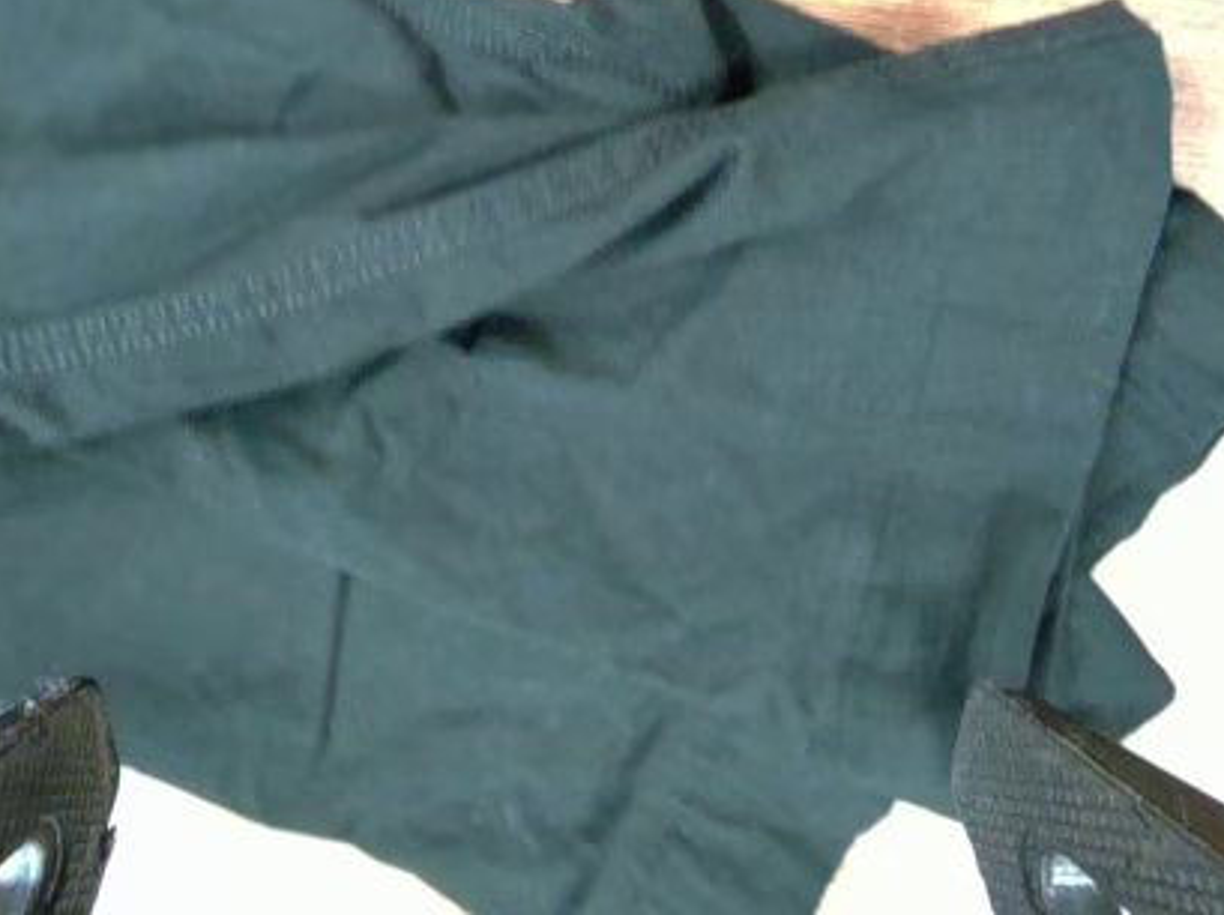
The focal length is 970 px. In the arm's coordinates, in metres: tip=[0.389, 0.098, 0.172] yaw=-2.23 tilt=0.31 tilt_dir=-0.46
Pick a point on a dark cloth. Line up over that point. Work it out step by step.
Dark cloth: pixel (516, 387)
Spot straight below the gripper: (597, 434)
Offset right in the image ≈ -0.021 m
Offset up in the image ≈ 0.012 m
Image right, in the arm's axes = (cos(yaw), sin(yaw)) = (cos(-2.23), sin(-2.23)) = (-0.612, -0.790)
Image up, in the arm's axes = (-sin(yaw), cos(yaw)) = (0.790, -0.612)
Move = offset right × image right + offset up × image up = -0.021 × (-0.612, -0.790) + 0.012 × (0.790, -0.612) = (0.022, 0.009) m
New position = tip + move = (0.389, 0.098) + (0.022, 0.009) = (0.411, 0.107) m
Distance to move = √(0.022² + 0.009²) = 0.024 m
Lined up before moving (within 0.02 m)? 0.024 ≥ 0.02, so no
